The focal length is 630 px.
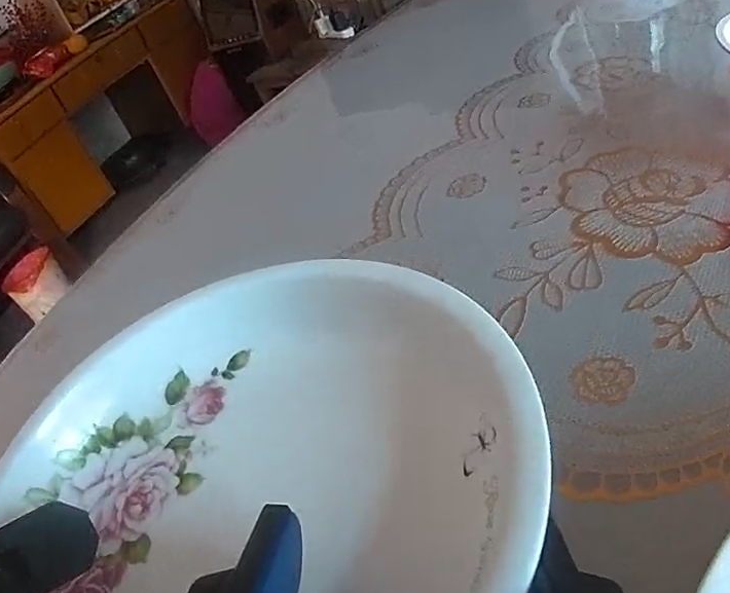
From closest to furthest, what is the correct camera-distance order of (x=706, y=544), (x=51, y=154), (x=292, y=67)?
1. (x=706, y=544)
2. (x=292, y=67)
3. (x=51, y=154)

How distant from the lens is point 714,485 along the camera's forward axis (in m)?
0.152

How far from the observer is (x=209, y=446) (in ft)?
0.500

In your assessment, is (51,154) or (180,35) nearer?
(51,154)

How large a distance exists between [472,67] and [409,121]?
3.18 inches

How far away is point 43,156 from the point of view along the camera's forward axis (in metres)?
2.340

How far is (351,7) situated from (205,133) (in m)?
0.911

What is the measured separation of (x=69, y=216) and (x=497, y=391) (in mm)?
2694

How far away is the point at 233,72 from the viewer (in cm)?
260.1

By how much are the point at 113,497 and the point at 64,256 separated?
2545mm

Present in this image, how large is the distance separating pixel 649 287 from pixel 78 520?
7.87 inches

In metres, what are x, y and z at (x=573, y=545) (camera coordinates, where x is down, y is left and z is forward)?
(0.067, -0.057, 0.156)

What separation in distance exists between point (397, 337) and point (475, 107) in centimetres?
27.0

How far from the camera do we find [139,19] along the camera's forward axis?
253.5 centimetres

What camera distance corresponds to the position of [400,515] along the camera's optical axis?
4.91 inches

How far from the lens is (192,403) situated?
6.39 inches

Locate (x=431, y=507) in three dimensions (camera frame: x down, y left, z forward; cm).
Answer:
(4.2, -1.3, 12.2)

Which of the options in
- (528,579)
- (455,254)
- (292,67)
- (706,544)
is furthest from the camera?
(292,67)

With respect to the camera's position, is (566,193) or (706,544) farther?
(566,193)

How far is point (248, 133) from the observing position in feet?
1.588

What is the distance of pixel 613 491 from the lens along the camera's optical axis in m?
0.164

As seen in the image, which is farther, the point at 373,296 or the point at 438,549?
the point at 373,296

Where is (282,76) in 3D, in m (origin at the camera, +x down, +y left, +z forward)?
(-0.762, 0.290, 2.086)
